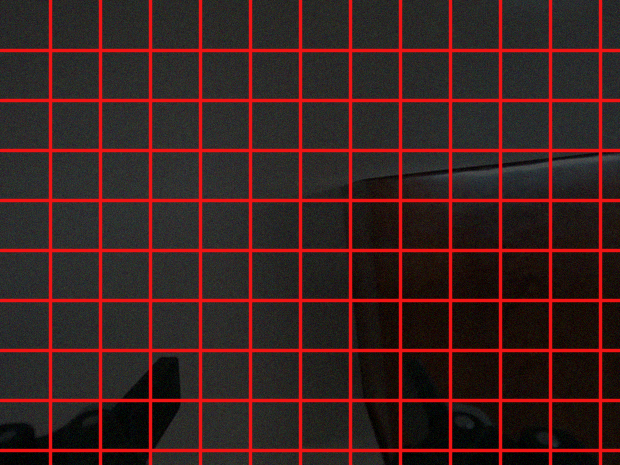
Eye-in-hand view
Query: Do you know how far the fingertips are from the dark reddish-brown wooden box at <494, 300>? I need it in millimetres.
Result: 285
